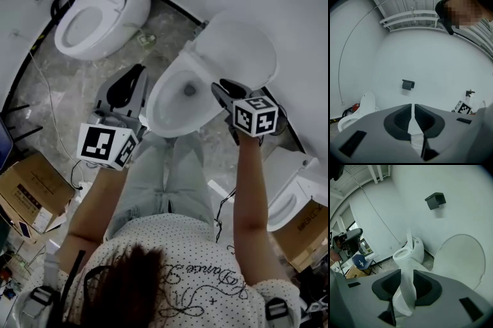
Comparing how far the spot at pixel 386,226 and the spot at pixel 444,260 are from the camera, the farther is the spot at pixel 386,226.
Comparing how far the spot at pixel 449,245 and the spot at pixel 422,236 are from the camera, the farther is the spot at pixel 422,236.
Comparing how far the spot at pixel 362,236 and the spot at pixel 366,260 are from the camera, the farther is the spot at pixel 366,260.
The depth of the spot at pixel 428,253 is 1.205 meters.
